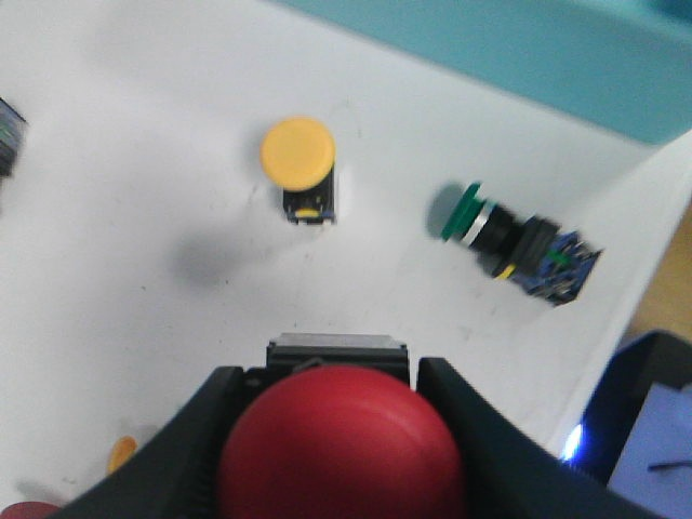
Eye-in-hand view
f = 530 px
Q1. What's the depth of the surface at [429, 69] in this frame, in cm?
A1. approximately 34.2 centimetres

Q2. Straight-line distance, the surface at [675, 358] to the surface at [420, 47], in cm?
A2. approximately 71.6 centimetres

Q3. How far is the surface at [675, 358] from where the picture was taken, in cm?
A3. approximately 80.1 centimetres

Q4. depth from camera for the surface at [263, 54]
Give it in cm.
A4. approximately 35.6 centimetres

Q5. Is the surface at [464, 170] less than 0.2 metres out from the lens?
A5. no

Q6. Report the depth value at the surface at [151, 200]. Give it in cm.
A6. approximately 33.7 centimetres

